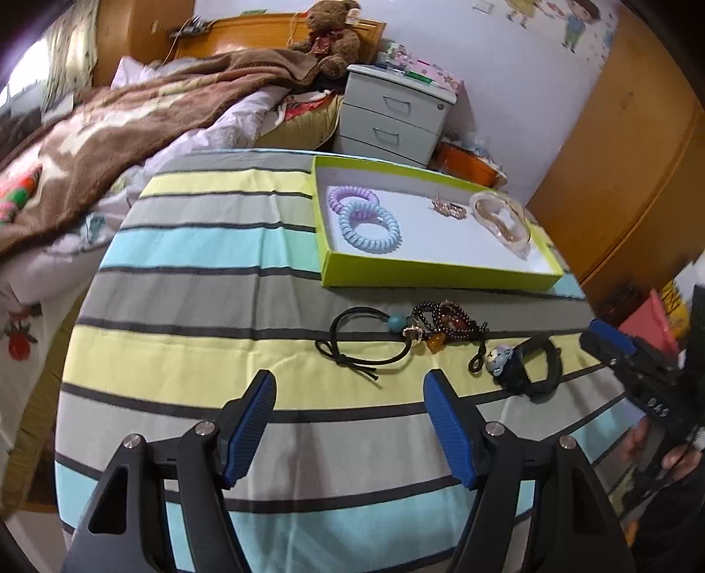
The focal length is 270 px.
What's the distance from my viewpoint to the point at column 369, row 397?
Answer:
The point at column 369, row 397 sits about 6.1 in away.
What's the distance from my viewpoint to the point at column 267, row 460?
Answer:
The point at column 267, row 460 sits about 4.8 in away.
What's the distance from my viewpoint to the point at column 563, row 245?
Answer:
The point at column 563, row 245 sits about 30.2 in away.
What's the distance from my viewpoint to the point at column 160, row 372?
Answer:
The point at column 160, row 372 sits about 5.2 in away.
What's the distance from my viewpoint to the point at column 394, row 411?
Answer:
The point at column 394, row 411 sits about 6.0 in away.
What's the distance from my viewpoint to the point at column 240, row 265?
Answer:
The point at column 240, row 265 sits about 7.5 in away.
